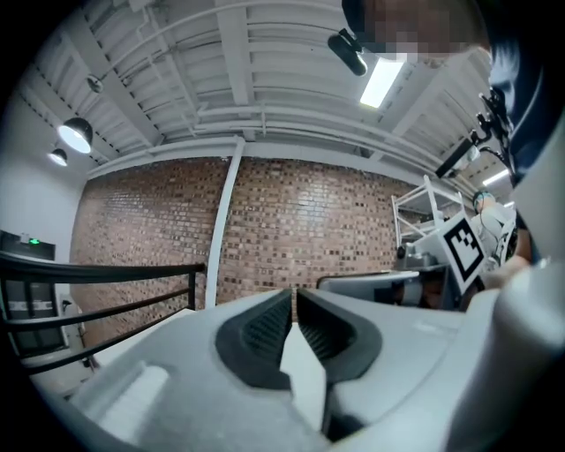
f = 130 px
Distance from point (262, 171) to point (263, 199), in metres?
Answer:
The estimated distance from point (262, 171) to point (263, 199) is 0.4m.
Need depth of point (262, 171) from the camera. Give it in metres.
Answer:
Along the camera's viewing axis, point (262, 171) is 1.6m out.
Is the camera more than 3m away from point (381, 188)? Answer yes or no.
Answer:
No.
Depth of point (391, 239) from the viewer, in metres?
Answer:
The camera is separated from point (391, 239) by 1.5m.
What's the camera's distance to point (258, 207), in metres?
Answer:
From the lens, point (258, 207) is about 1.5m away.
Need depth of point (252, 126) from the camera. Give it in metres.
Answer:
Measured from the camera, point (252, 126) is 1.3m away.
How far away from the viewer does point (263, 199) sit, in metres?
Answer:
Looking through the camera, point (263, 199) is about 1.5m away.
